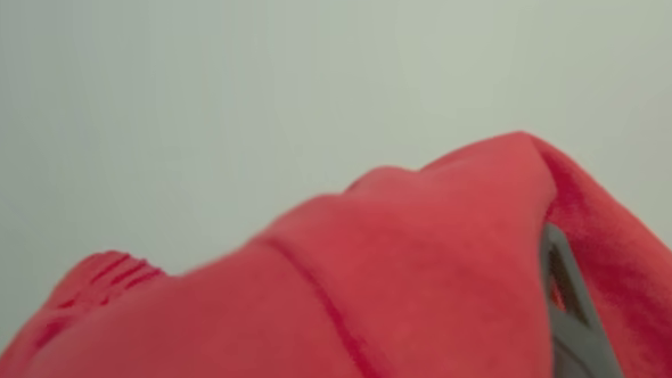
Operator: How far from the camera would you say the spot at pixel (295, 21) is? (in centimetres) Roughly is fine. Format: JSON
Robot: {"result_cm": 58}
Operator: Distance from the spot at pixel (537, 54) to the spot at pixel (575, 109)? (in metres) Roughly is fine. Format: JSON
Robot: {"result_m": 0.07}
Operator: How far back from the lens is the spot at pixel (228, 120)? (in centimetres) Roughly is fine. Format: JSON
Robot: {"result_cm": 62}
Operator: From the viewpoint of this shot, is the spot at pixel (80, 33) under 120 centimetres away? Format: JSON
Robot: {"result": true}
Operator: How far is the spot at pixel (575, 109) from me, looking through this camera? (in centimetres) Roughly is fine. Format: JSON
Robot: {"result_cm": 54}
